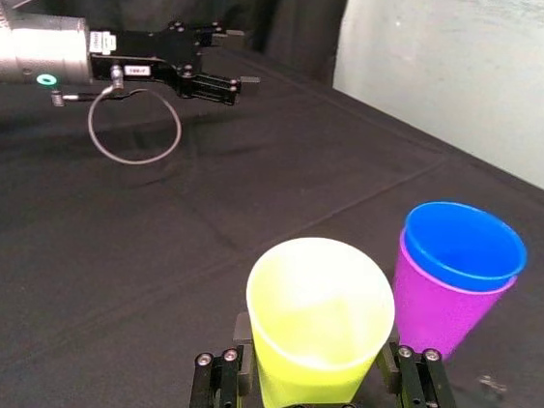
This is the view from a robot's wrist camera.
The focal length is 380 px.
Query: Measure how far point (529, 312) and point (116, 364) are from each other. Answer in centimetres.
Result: Point (529, 312) and point (116, 364) sit about 29.6 centimetres from each other.
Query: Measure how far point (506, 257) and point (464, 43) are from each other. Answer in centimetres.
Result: Point (506, 257) and point (464, 43) sit about 63.5 centimetres from each other.
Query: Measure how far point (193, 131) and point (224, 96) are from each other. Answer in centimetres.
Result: Point (193, 131) and point (224, 96) sit about 15.0 centimetres from each other.
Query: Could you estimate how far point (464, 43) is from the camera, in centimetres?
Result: The camera is separated from point (464, 43) by 69.7 centimetres.
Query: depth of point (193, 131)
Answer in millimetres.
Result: Point (193, 131) sits 497 millimetres from the camera.
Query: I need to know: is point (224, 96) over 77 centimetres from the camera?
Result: No
